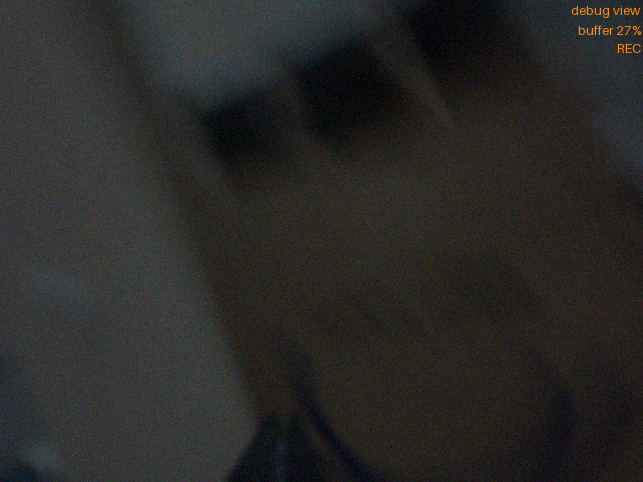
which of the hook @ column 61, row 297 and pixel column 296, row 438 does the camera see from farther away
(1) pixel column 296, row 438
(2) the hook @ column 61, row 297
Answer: 2
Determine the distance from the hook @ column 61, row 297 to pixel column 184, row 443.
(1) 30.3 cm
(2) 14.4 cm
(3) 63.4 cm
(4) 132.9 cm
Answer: 2
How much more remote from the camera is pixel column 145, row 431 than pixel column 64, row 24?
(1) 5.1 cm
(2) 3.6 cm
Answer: 1
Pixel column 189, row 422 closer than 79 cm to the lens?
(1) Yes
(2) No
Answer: 1
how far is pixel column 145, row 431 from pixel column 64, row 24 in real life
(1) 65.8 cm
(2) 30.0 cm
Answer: 2
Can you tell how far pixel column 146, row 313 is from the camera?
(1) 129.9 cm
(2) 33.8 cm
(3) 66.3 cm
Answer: 2
